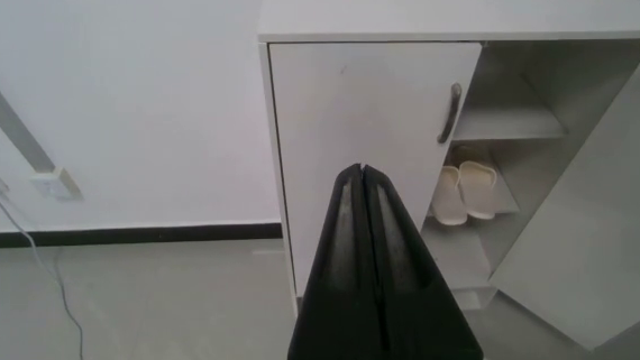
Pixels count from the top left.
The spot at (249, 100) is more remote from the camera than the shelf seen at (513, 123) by 6 inches.
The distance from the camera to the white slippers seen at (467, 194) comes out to 32 inches.
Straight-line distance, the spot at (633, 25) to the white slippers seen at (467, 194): 17 inches.
